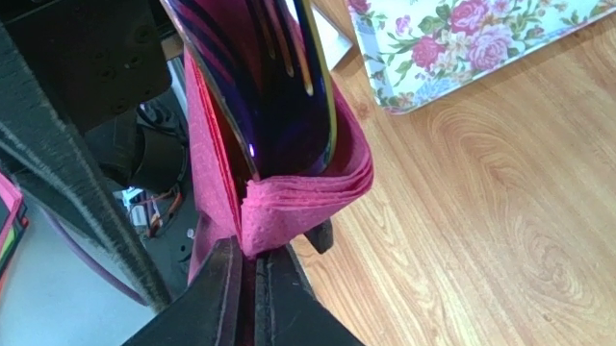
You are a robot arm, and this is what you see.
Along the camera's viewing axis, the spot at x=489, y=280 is 43 cm out.
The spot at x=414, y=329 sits 46 cm from the camera.
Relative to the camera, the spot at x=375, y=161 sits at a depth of 51 cm.
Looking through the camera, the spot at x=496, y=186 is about 45 cm away.
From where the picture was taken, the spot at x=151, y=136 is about 58 cm away.
